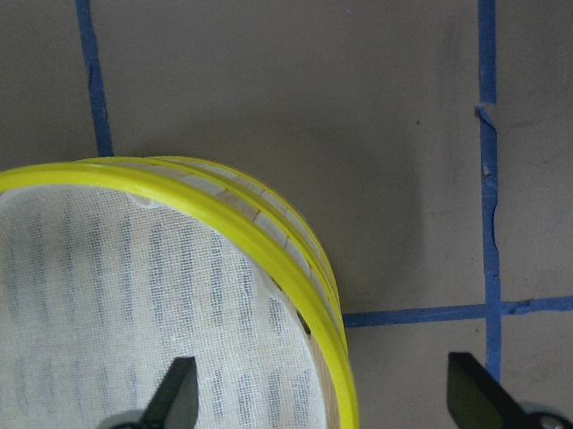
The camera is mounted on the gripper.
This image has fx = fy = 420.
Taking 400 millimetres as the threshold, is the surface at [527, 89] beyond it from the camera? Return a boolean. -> false
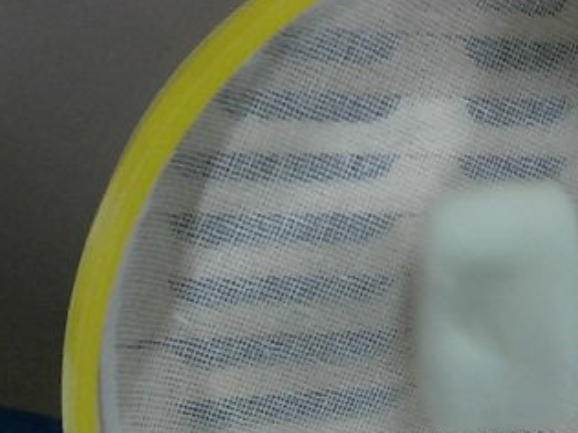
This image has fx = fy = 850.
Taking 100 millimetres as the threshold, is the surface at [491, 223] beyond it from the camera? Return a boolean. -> true
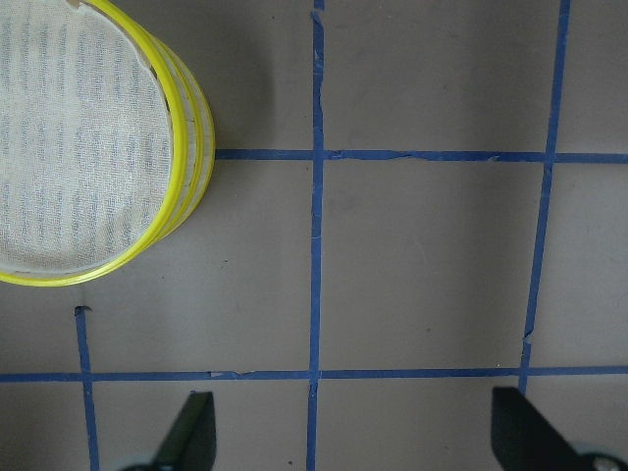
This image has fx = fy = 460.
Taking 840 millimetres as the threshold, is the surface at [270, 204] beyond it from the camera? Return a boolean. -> false
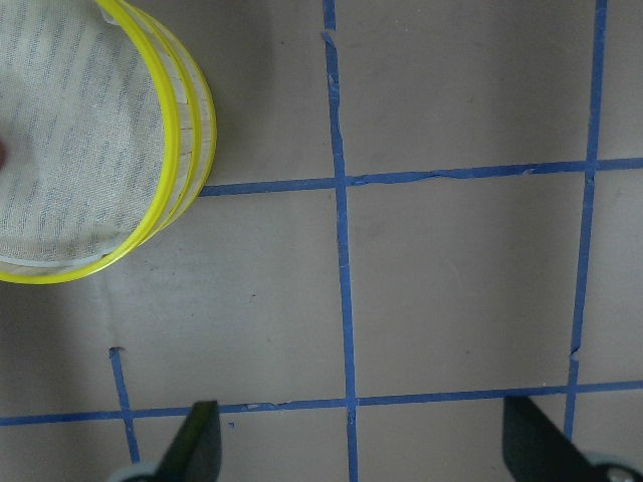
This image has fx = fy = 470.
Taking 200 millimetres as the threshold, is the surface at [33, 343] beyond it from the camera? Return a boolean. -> true
